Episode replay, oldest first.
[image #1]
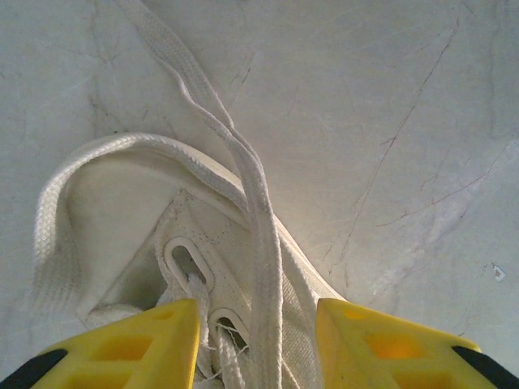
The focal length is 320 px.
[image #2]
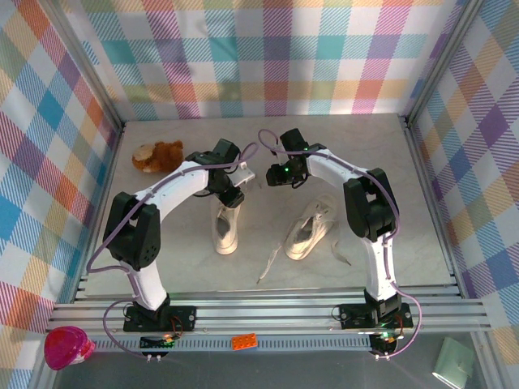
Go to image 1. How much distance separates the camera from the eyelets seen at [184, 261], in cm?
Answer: 11.8
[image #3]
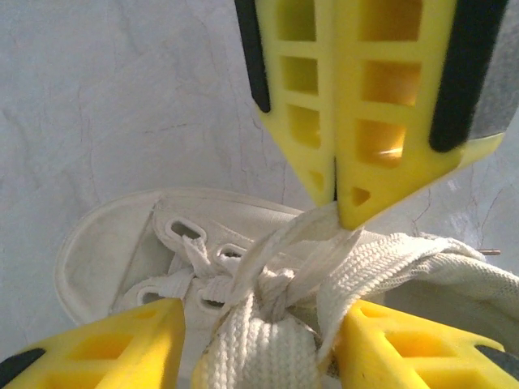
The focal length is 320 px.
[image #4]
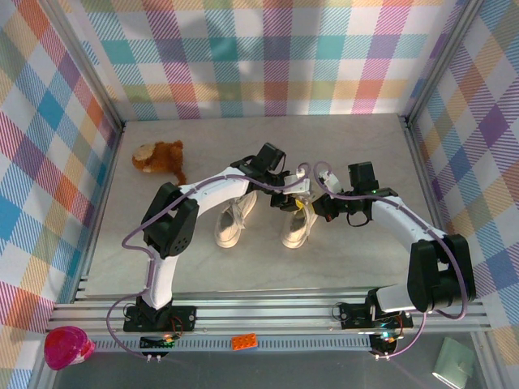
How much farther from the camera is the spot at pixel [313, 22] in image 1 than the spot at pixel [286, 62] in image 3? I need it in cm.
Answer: 7.9
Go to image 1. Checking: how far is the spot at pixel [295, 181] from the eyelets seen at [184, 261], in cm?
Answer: 7.3
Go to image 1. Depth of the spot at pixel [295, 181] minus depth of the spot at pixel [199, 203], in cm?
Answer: 4.3
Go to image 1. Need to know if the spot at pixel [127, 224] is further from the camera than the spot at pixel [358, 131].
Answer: no
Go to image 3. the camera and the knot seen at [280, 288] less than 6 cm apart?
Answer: no
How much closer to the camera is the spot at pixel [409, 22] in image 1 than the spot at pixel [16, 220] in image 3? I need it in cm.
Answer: 8.1
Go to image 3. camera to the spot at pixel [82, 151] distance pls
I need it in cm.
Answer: 24.6
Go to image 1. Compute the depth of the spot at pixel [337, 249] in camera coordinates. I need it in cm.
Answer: 16.9
